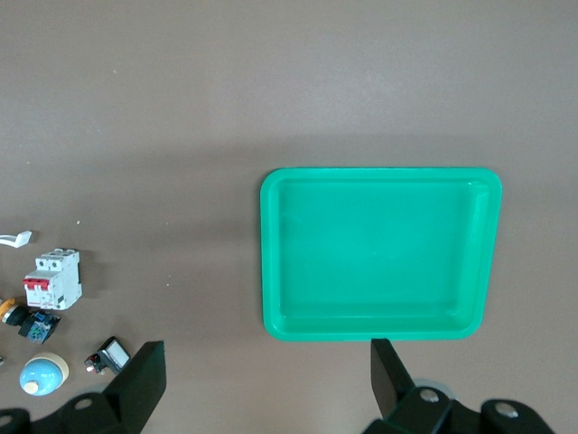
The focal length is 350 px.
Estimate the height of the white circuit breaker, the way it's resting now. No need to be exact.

7 cm

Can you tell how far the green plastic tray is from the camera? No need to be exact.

52 cm

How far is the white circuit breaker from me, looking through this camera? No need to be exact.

47 cm

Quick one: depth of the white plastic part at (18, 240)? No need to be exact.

49 cm

